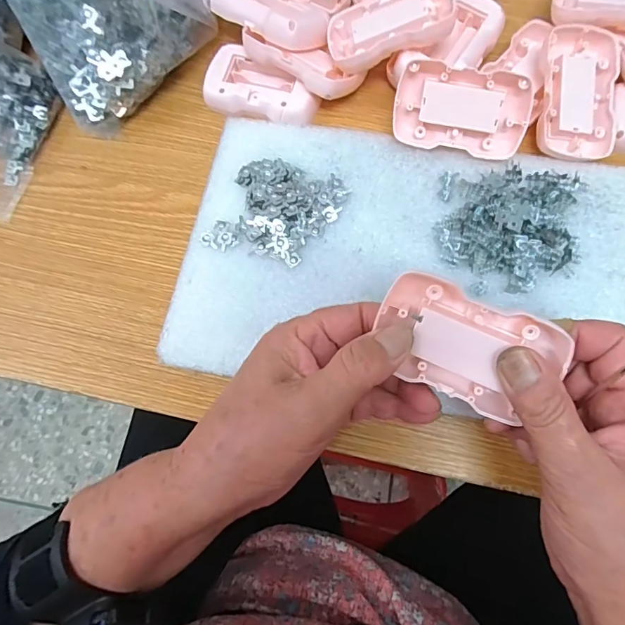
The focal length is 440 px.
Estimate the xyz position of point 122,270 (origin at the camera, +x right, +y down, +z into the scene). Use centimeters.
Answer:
(-13.3, -3.0, 32.8)

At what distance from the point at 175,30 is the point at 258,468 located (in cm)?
32.4

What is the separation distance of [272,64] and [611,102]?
0.244m

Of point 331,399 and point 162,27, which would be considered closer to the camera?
point 331,399

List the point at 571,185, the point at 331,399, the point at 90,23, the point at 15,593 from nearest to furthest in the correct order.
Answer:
the point at 331,399 < the point at 15,593 < the point at 571,185 < the point at 90,23

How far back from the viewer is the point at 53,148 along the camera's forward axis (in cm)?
36.1

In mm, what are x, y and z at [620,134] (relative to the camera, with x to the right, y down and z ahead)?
(218, -126, 281)

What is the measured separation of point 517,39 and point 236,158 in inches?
9.18

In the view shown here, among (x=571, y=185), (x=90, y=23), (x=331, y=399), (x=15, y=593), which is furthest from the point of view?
(x=90, y=23)

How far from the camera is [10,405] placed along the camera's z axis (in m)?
1.194

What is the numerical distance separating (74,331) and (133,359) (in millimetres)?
48

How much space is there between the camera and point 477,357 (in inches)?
7.98

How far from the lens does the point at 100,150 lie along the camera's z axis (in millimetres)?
352

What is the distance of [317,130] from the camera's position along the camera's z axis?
1.048 feet

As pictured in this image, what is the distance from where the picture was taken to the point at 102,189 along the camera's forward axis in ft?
1.130

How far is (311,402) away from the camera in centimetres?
19.1

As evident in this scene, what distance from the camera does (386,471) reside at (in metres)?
0.985

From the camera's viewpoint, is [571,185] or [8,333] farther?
[8,333]

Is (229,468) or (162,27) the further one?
(162,27)

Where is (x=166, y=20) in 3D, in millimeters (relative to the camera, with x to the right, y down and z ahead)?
(-105, -214, 325)

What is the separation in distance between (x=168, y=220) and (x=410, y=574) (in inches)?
13.00

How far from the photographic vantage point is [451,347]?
20.6cm

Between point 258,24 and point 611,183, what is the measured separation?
27.5 cm
